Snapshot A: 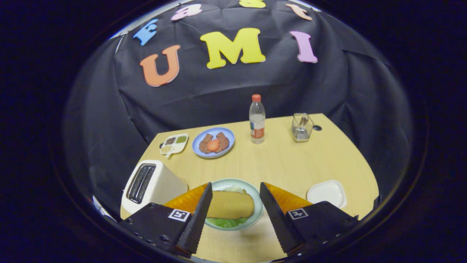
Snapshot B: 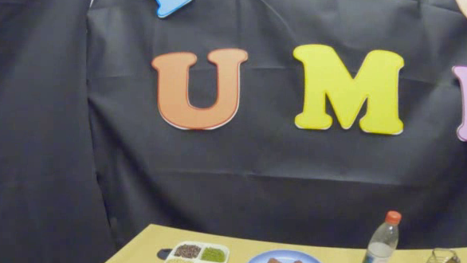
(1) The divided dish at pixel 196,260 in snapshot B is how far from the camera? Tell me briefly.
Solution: Close to 565 mm.
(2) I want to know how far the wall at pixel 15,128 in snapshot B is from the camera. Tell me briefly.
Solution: 558 mm, roughly.
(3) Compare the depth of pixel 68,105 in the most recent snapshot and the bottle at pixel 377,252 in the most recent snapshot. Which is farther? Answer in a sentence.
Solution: Pixel 68,105 in the most recent snapshot is farther.
